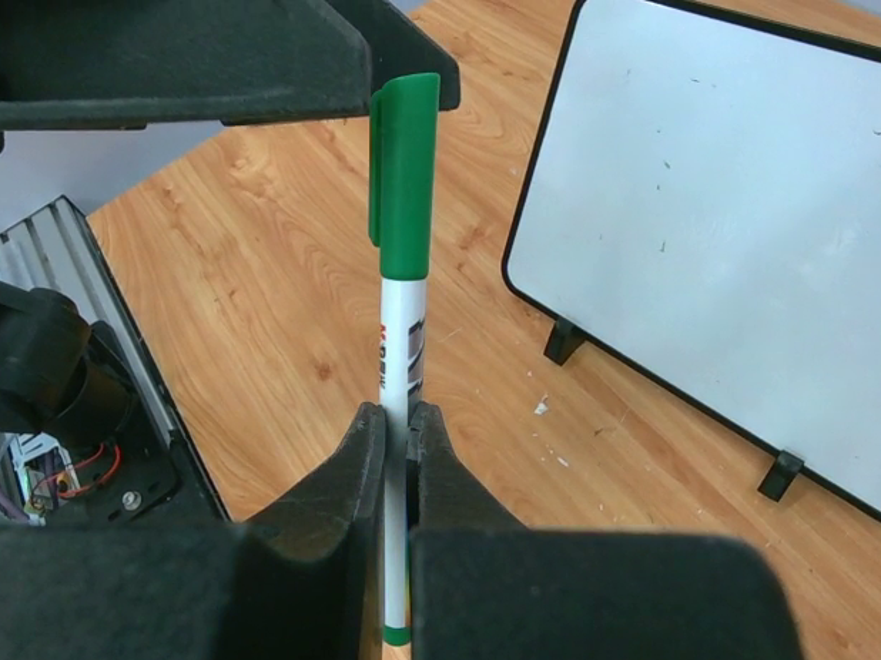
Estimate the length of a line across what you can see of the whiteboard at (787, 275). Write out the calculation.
Real size ≈ 20.4 cm
Edge pixels: (743, 429), (852, 55)
Apparent size = sqrt((852 - 743)^2 + (429 - 55)^2) = 390 px
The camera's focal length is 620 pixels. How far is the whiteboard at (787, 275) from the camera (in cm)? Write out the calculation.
Depth = focal length * real size / apparent size = 620 * 20.4 / 390 = 32.4 cm
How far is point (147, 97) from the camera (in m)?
0.11
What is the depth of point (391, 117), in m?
0.12
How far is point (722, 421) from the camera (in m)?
0.38
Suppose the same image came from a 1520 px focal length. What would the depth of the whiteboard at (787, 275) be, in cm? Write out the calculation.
Depth = focal length * real size / apparent size = 1520 * 20.4 / 390 = 79.5 cm
